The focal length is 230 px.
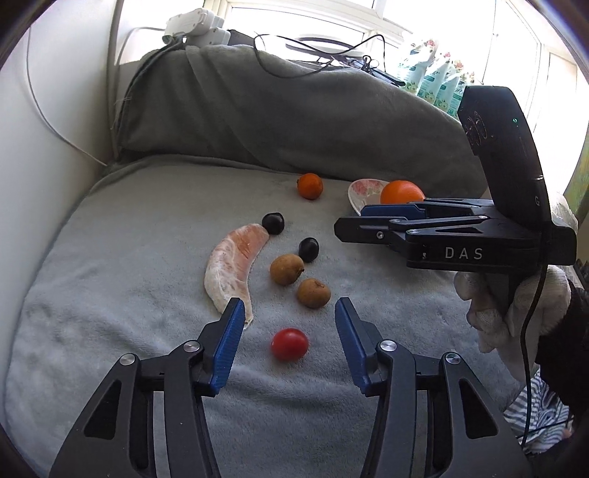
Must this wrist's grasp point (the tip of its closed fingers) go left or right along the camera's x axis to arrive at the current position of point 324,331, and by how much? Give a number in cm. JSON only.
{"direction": "right", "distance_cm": 2.8}

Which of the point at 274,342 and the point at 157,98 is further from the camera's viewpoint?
the point at 157,98

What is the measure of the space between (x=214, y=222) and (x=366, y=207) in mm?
162

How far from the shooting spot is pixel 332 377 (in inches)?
5.60

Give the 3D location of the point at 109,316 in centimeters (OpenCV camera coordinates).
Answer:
(-14.7, 5.9, 13.3)

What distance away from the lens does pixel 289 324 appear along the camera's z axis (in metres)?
0.170

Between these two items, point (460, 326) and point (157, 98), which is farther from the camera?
point (157, 98)

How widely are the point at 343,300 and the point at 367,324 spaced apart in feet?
0.070

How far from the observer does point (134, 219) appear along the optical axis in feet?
0.721

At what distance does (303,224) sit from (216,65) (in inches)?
10.24

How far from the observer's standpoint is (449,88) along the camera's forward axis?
0.398 metres

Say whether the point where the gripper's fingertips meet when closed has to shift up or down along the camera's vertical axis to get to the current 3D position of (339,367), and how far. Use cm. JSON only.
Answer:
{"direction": "down", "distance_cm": 5.7}

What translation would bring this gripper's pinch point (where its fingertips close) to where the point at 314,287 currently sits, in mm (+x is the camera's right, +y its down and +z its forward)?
(20, 0, 50)

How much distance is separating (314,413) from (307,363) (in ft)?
0.129

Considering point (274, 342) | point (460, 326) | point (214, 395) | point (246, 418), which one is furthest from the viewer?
point (460, 326)

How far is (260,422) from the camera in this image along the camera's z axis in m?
0.109

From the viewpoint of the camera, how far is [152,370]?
64 millimetres

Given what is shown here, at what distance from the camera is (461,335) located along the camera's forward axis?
0.596 feet

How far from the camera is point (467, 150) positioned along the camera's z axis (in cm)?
35.2

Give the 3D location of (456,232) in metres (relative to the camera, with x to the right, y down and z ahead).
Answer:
(0.081, -0.006, 0.089)

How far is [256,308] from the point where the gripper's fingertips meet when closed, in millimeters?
59

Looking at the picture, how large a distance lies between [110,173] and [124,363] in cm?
33.3

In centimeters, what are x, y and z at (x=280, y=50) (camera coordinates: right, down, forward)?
(-2.8, -57.4, 48.5)

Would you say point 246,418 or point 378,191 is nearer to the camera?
point 246,418

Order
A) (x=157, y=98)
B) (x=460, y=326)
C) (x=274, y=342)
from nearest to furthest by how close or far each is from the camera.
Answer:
(x=274, y=342), (x=460, y=326), (x=157, y=98)

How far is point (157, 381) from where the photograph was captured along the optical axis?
6.1cm

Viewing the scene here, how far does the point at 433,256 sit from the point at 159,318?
0.614ft
